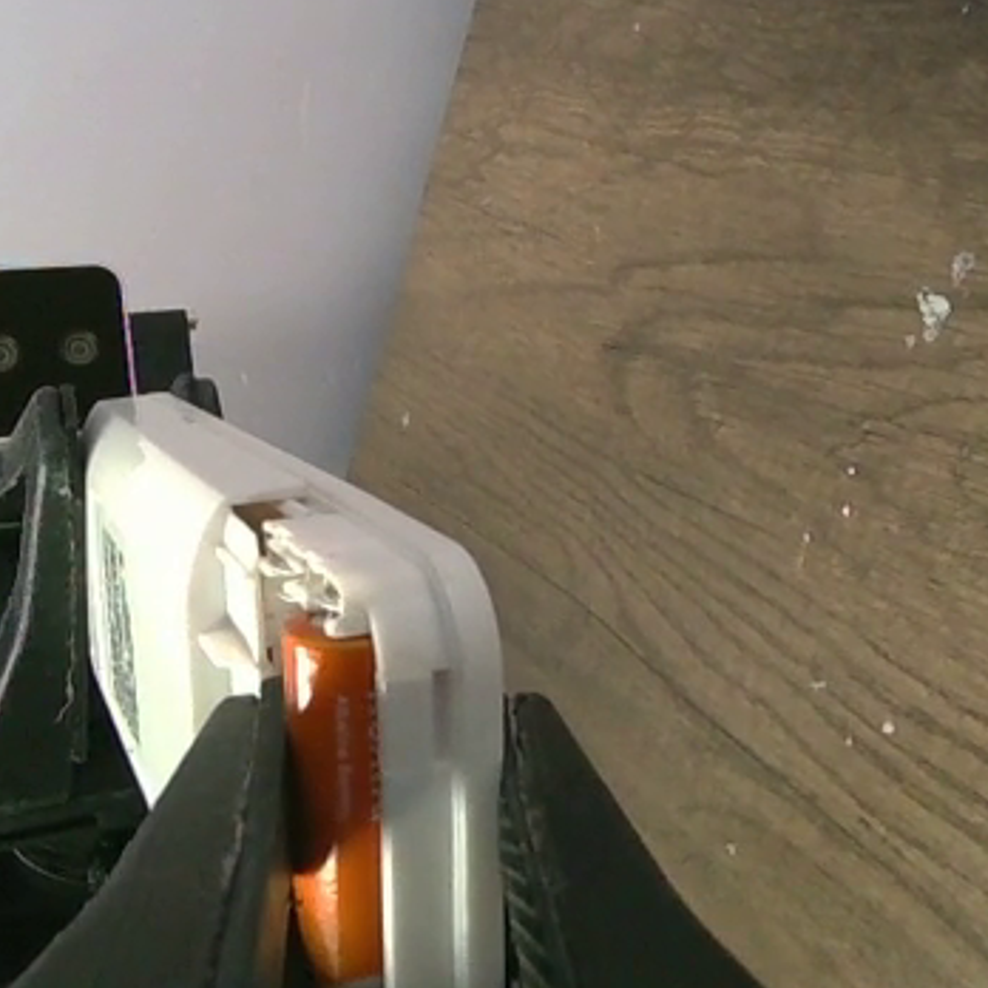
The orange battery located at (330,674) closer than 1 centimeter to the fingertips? no
